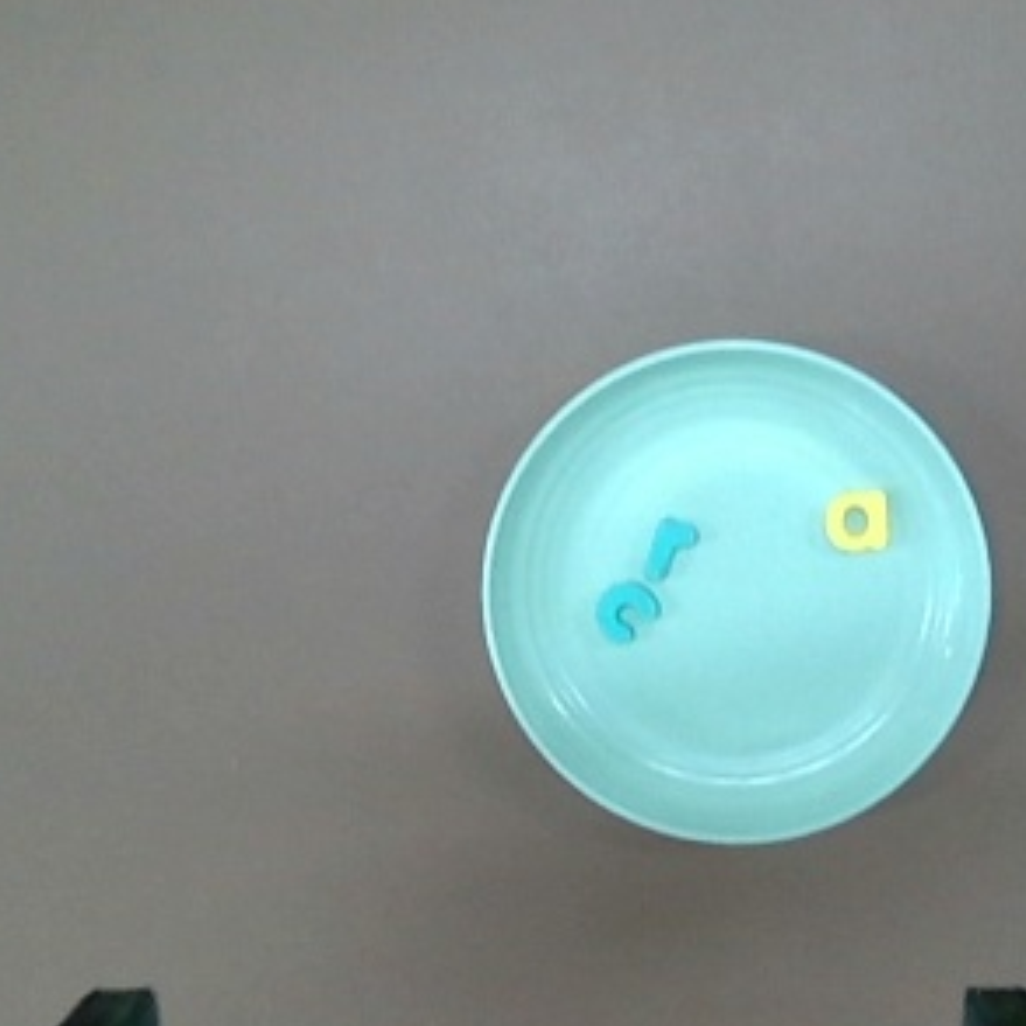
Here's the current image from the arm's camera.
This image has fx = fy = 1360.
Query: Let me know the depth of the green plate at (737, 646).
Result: 548 millimetres, roughly.
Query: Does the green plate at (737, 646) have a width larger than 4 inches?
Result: yes
